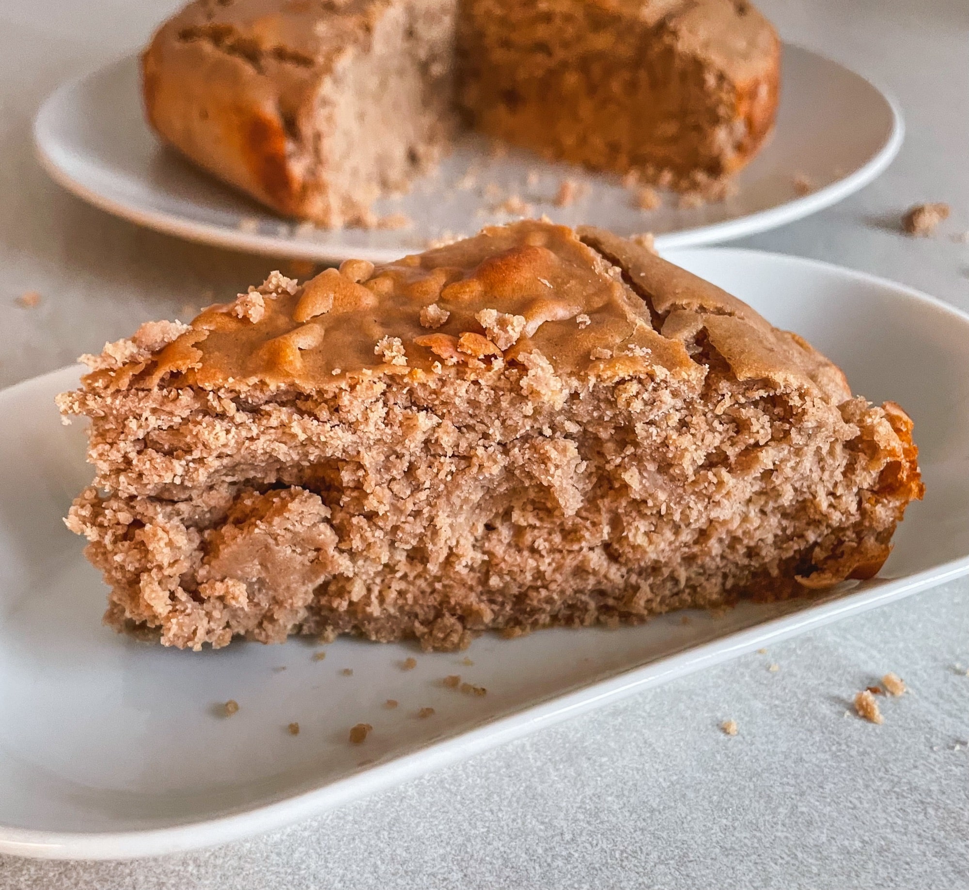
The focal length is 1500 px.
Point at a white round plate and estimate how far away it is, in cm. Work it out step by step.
Position in the image: (458, 201)
Edges: (57, 178), (894, 155)
Size in the image = √((894 - 57)² + (178 - 155)²) = 837 px
True size ≈ 24.0 cm
Distance = focal length × true size / size in the image = 1500 × 24.0 / 837 = 43.0 cm
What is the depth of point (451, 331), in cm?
25.9
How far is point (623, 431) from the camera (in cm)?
26.4
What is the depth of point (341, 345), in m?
0.258
